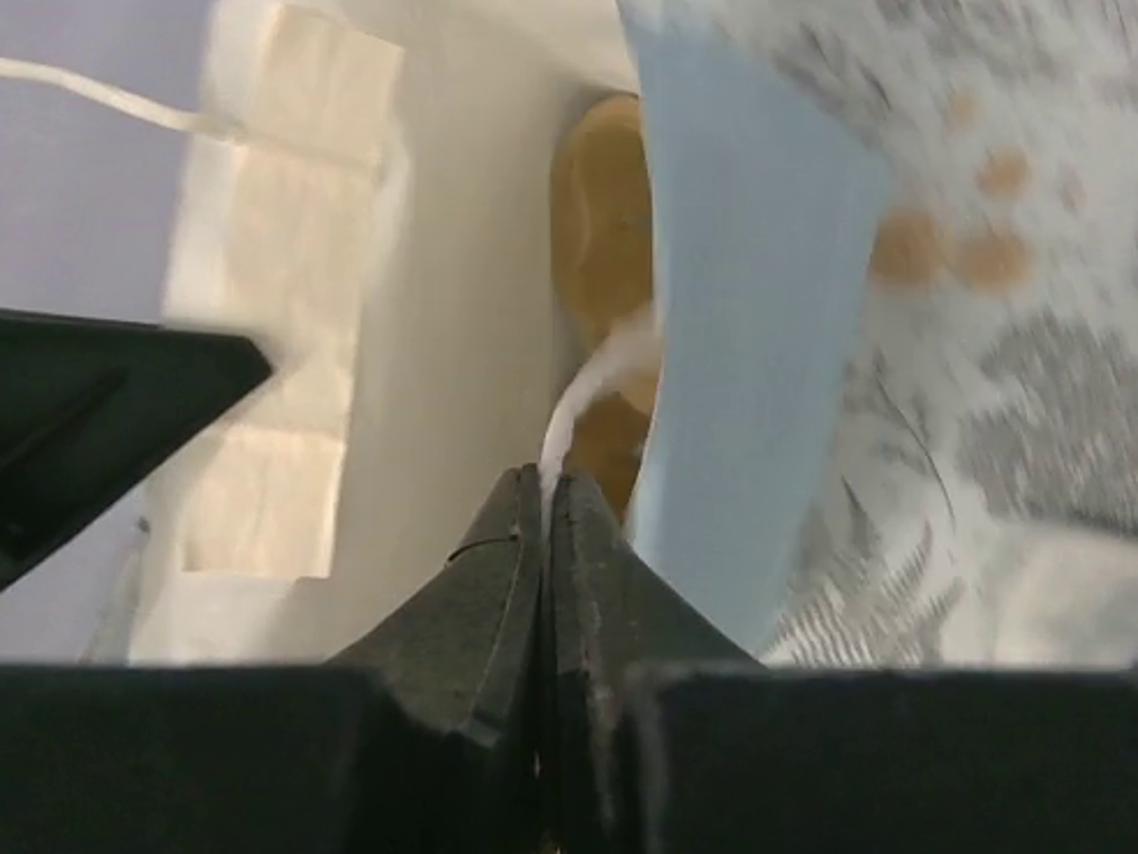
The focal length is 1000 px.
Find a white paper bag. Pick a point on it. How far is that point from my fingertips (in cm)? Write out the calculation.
Where the fingertips would meet: at (549, 489), depth ≈ 14.9 cm
White paper bag: at (412, 1), depth ≈ 26.4 cm
Forward = object depth − fingertip depth = 26.4 − 14.9 = 11.5 cm
Right of the fingertips ≈ -3.7 cm
Down from the fingertips ≈ -11.5 cm
Straight-line distance = √(forward² + right² + down²) = √(11.5² + (-3.7)² + (-11.5)²) = 16.7 cm
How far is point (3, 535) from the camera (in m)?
0.235
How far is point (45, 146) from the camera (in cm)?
59.3
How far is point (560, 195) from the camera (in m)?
0.289
